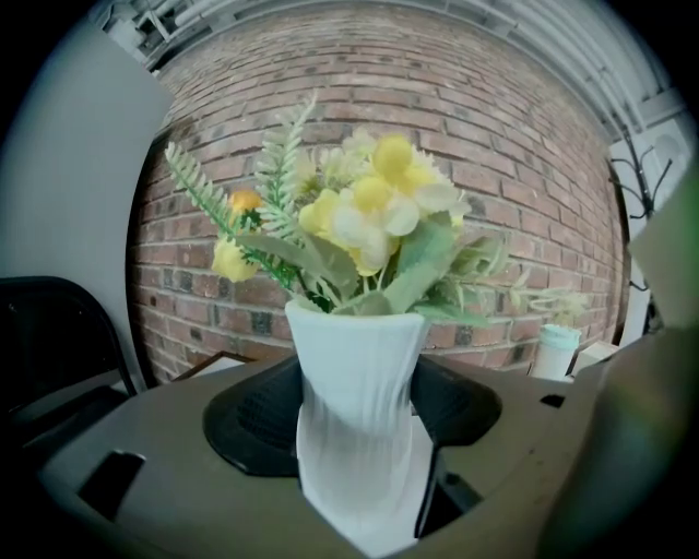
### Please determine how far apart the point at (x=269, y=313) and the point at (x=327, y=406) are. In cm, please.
23.3

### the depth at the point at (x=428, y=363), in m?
0.068

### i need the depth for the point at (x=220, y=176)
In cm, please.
24.6

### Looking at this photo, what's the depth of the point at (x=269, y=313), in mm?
259

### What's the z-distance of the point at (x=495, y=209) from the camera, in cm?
23.8

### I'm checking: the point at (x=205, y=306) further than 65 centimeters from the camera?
no

